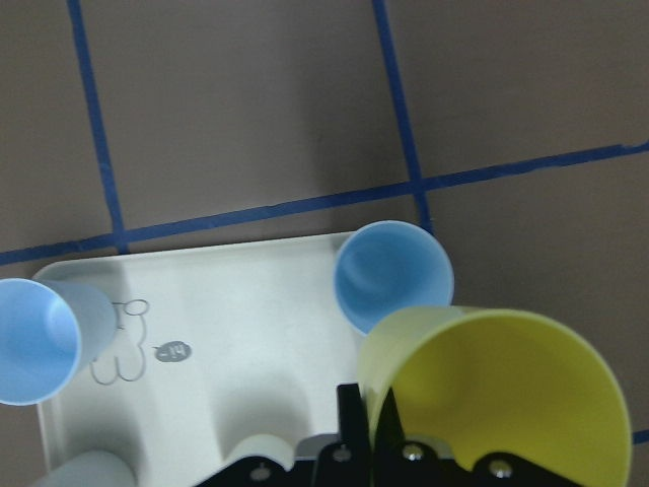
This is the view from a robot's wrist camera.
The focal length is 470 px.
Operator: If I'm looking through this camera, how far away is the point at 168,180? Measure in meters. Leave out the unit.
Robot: 0.354
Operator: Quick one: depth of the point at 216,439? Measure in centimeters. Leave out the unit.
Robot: 35.8
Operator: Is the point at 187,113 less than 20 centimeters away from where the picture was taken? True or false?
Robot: false
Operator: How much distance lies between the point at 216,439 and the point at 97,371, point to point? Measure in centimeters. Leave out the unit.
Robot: 10.3
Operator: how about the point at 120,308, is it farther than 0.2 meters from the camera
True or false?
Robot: true
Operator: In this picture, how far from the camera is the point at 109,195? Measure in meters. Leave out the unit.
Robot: 0.353
